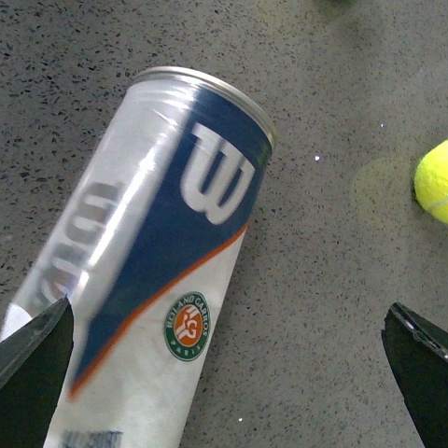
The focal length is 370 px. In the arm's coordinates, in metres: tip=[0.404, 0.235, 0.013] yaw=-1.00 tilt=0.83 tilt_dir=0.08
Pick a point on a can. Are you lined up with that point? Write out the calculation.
Can: at (141, 249)
Spot straight below the gripper: (160, 307)
Offset right in the picture ≈ -0.010 m
Offset up in the picture ≈ 0.020 m
Picture right, in the arm's axes = (cos(yaw), sin(yaw)) = (cos(-1.00), sin(-1.00)) = (0.540, -0.841)
Picture up, in the arm's axes = (-sin(yaw), cos(yaw)) = (0.841, 0.540)
Move = offset right × picture right + offset up × picture up = -0.010 × (0.540, -0.841) + 0.020 × (0.841, 0.540) = (0.011, 0.019) m
New position = tip + move = (0.404, 0.235) + (0.011, 0.019) = (0.415, 0.254) m
Distance to move = √(0.011² + 0.019²) = 0.022 m
Lined up (within 0.02 m)? 0.022 ≥ 0.02, so no
